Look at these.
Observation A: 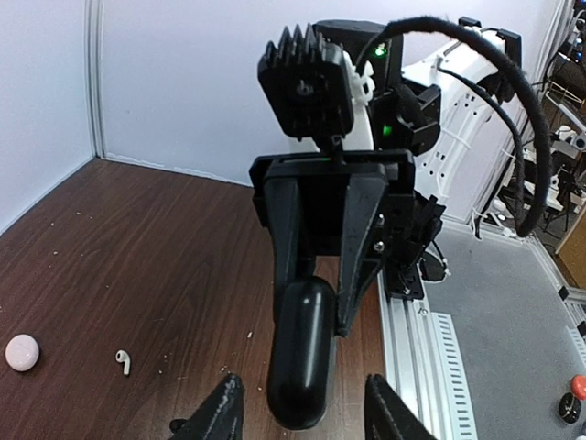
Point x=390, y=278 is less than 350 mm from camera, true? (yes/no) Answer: no
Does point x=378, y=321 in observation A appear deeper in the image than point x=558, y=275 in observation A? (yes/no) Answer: no
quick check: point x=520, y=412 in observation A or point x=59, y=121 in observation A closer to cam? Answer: point x=520, y=412 in observation A
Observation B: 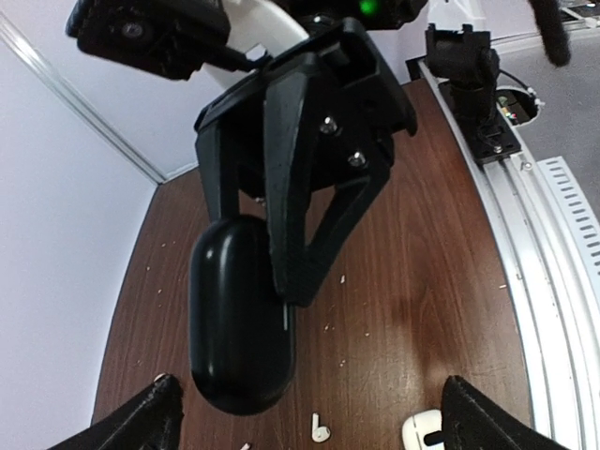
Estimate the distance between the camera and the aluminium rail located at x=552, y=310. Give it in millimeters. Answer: 238 mm
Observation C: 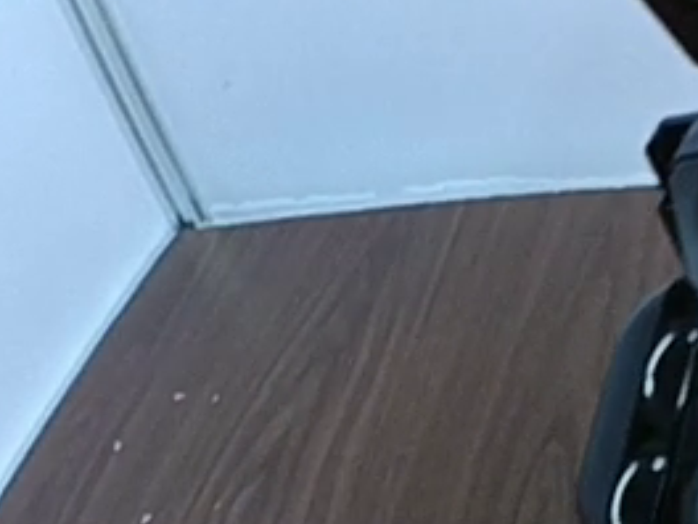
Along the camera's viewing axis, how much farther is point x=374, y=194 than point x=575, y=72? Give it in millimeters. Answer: 144 mm
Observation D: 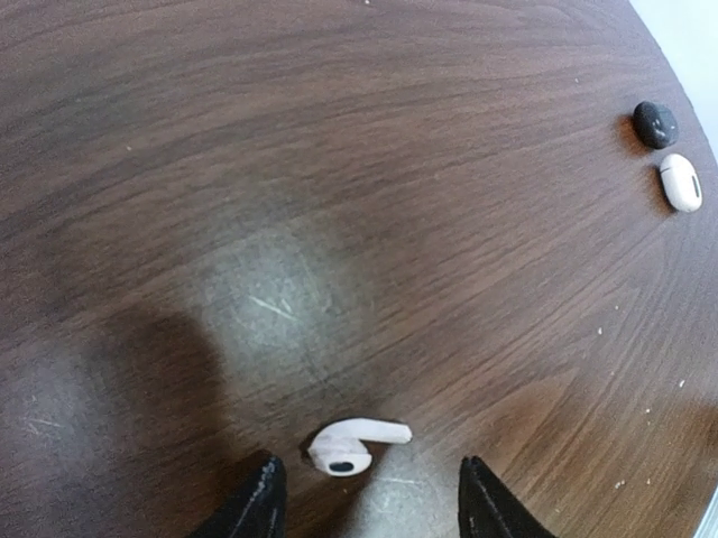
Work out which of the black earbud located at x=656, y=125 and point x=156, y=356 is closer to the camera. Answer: point x=156, y=356
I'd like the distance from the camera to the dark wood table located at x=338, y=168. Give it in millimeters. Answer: 120 mm
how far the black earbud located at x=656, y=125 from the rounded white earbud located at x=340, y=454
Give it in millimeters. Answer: 299 mm
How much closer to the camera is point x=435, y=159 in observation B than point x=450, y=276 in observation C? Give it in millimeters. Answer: 241 mm
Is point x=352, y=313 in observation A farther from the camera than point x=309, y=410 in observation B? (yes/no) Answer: no
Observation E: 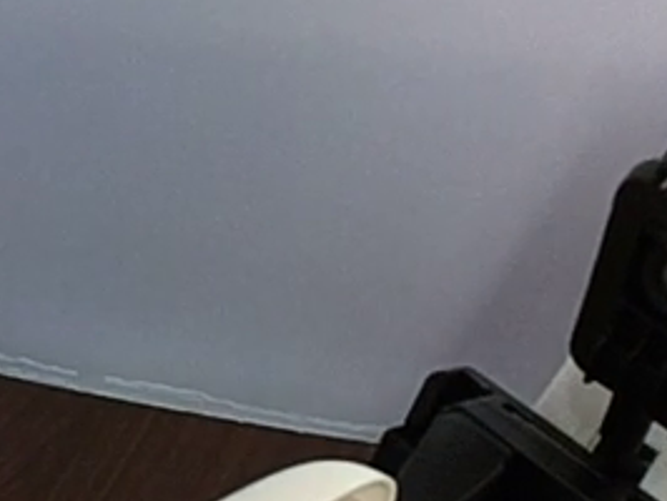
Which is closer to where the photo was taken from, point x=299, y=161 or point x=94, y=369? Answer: point x=299, y=161
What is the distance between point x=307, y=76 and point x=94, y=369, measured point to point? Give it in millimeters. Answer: 365 mm
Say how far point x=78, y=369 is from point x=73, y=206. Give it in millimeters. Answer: 174 mm
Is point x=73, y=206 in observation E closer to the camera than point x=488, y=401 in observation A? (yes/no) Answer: no
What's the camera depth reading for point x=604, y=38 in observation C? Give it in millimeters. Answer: 653 mm
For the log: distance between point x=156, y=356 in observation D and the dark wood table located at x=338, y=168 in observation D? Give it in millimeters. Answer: 81 mm
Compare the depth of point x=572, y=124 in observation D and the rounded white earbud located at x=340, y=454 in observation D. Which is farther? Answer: point x=572, y=124 in observation D
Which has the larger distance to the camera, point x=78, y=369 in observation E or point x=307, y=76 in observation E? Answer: point x=78, y=369 in observation E
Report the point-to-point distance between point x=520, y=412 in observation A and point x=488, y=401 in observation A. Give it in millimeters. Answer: 65 mm
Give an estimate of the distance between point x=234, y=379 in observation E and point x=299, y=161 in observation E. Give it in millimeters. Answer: 221 mm
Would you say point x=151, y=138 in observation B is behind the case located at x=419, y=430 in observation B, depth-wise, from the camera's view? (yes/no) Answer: yes
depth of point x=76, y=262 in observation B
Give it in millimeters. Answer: 550 mm
